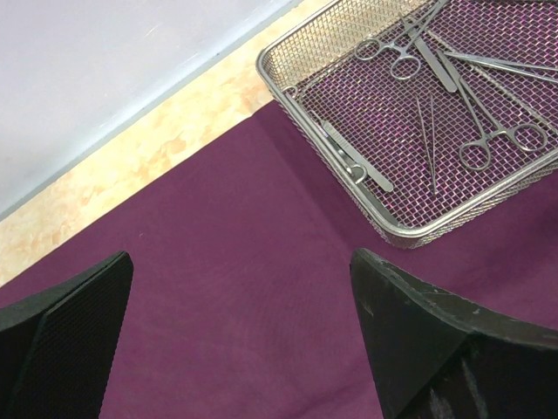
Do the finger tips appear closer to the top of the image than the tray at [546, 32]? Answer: No.
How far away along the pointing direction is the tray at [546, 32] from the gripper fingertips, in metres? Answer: 0.273 metres from the fingertips.
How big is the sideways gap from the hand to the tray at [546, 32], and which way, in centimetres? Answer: That's 28.7 centimetres right.
